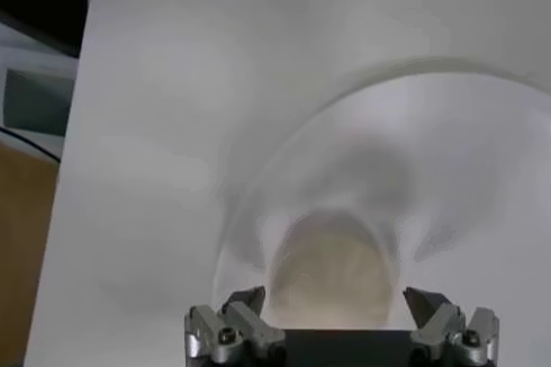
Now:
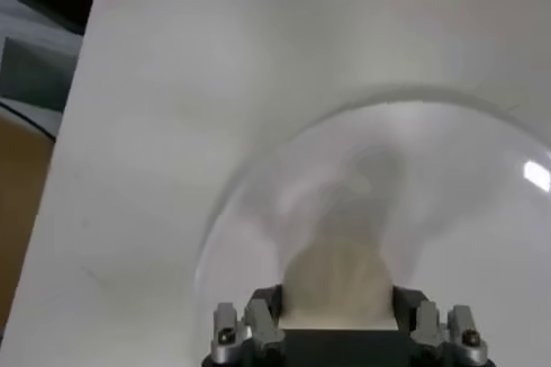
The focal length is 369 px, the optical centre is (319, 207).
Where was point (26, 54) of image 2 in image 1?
[27, 82]
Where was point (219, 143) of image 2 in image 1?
[223, 136]
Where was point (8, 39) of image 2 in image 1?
[10, 71]
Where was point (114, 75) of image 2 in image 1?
[109, 77]
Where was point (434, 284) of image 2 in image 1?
[463, 264]
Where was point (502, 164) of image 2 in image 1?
[523, 131]
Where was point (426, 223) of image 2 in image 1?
[448, 200]
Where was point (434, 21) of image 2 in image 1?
out of view
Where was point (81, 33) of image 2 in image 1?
[77, 52]
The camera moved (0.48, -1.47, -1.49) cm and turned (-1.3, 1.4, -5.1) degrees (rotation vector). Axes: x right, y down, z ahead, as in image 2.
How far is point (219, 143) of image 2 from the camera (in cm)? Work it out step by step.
Same point in image 1: (223, 136)
Lens distortion: small
With the camera's turn undone = (223, 136) rotated by (1.3, -1.4, 5.1) degrees = (220, 118)
Disparity in y = 118 - 143 = -25 px
Pixels from centre = 118 - 207 = -89 px
Depth = (focal length * move down - pixels from centre * move ahead) / disparity = (369 * (-1.47) - (-89) * (-1.49)) / (-25) = (-542.43 - 132.61) / (-25) = -675.04 / (-25) = 27.0 cm
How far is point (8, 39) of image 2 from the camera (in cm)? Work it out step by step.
Same point in image 1: (10, 71)
Lens distortion: small
With the camera's turn undone = (10, 71) rotated by (1.3, -1.4, 5.1) degrees = (5, 30)
Disparity in y = 30 - 39 = -9 px, too small to triangulate
Depth ≈ 73.4 cm
